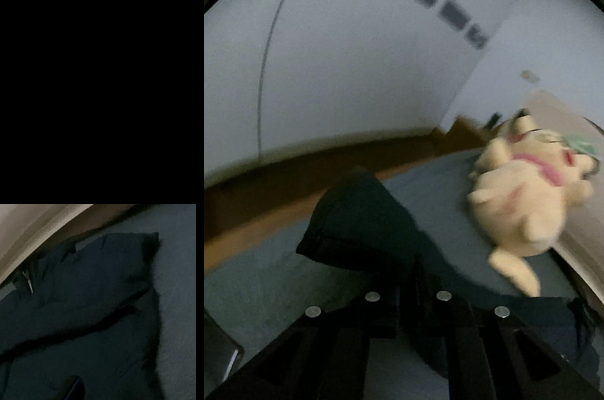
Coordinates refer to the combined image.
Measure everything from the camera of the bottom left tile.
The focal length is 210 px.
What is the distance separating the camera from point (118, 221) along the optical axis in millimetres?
563

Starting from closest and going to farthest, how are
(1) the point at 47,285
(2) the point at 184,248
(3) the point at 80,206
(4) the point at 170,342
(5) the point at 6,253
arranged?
(4) the point at 170,342 < (2) the point at 184,248 < (1) the point at 47,285 < (3) the point at 80,206 < (5) the point at 6,253

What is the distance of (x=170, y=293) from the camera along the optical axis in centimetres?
23.8

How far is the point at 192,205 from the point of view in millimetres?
419

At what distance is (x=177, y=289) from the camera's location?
0.774ft

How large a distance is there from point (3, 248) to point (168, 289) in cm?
58.2

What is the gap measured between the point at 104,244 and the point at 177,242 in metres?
0.129

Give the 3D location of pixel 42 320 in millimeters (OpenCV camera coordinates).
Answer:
(-89, 27, 330)

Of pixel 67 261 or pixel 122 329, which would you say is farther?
pixel 67 261

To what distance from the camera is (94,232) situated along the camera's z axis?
591mm

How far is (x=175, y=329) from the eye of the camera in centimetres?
19.5

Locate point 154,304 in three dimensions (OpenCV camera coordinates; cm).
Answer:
(6.2, 0.3, 22.6)

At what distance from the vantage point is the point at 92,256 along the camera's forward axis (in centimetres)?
37.4

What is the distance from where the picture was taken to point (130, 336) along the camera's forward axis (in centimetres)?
20.5

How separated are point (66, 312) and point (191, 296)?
6.65 inches

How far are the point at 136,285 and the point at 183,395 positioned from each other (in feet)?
0.449

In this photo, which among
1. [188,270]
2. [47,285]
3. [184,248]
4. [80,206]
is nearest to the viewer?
[188,270]

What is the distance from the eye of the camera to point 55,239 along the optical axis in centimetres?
62.5

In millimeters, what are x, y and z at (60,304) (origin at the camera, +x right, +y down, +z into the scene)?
(-59, 3, 326)

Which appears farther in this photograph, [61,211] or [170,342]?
[61,211]

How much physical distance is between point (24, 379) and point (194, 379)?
0.210m

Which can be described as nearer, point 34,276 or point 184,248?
point 184,248

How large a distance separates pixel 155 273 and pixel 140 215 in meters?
0.294
